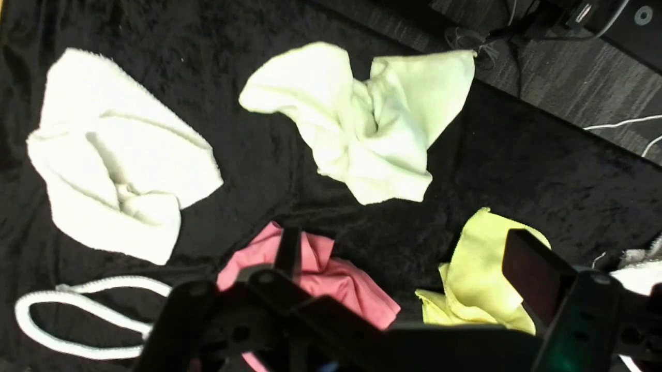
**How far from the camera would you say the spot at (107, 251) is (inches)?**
19.1 in

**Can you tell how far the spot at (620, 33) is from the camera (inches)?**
17.2 in

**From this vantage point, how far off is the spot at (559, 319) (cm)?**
9.0 cm

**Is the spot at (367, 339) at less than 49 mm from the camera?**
no

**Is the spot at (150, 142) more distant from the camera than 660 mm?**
no

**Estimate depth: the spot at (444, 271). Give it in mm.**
466 mm

